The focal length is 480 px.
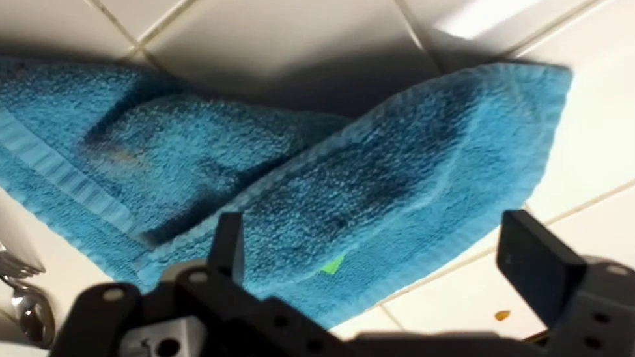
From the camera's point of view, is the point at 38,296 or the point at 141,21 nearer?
the point at 141,21

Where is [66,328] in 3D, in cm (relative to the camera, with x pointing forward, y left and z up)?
(9.3, 5.0, -3.0)

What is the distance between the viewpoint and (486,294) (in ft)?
1.093

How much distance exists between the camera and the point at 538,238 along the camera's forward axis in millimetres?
141

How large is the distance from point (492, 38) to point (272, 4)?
0.105m

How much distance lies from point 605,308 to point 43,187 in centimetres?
26.8

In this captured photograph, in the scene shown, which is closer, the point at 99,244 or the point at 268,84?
the point at 268,84

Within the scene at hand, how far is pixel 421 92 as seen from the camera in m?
0.209

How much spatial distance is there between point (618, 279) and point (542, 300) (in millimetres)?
25

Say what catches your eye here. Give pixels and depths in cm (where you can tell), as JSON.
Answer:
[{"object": "towel", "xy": [358, 197], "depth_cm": 20.6}, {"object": "green packet", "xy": [333, 266]}]

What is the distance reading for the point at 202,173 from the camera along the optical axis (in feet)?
0.762

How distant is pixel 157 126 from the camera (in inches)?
8.63

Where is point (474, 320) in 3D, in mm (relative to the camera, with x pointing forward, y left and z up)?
(347, -110, -100)

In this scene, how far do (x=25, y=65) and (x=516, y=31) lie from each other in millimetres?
233

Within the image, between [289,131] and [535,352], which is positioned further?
[289,131]

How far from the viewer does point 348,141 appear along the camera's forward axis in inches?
8.16

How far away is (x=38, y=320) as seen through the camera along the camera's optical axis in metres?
0.317

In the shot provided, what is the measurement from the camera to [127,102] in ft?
0.753
